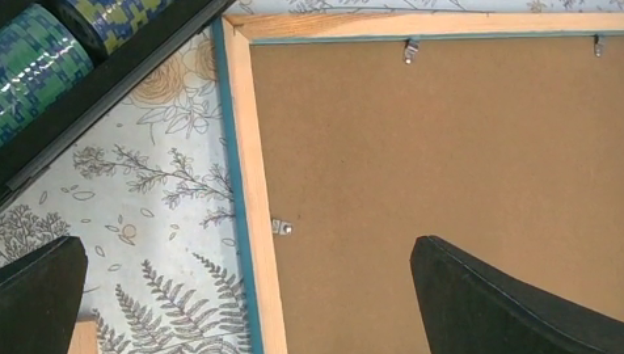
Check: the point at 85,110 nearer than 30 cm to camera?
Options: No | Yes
Yes

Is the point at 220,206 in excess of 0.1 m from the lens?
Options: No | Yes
Yes

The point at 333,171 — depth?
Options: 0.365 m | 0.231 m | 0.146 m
0.365 m

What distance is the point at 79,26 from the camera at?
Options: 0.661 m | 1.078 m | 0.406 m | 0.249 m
0.249 m

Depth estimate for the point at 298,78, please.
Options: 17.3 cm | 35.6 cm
35.6 cm

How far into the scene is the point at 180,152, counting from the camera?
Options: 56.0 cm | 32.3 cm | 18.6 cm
32.3 cm

